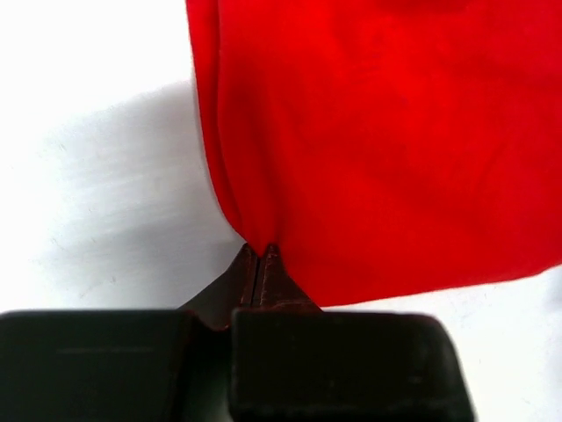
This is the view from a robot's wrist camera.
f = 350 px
When you look at this picture and think about how far things are from the camera, which would you say is nearer, the point at (x=304, y=101) or the point at (x=320, y=285)?
A. the point at (x=304, y=101)
B. the point at (x=320, y=285)
A
Which one is closer to the lens, the point at (x=372, y=59) or the point at (x=54, y=27), in this image?
A. the point at (x=372, y=59)
B. the point at (x=54, y=27)
B
How long would a straight line from the point at (x=54, y=27) to the point at (x=320, y=285) be?
A. 9 inches
B. 5 inches
C. 16 inches
D. 3 inches
B
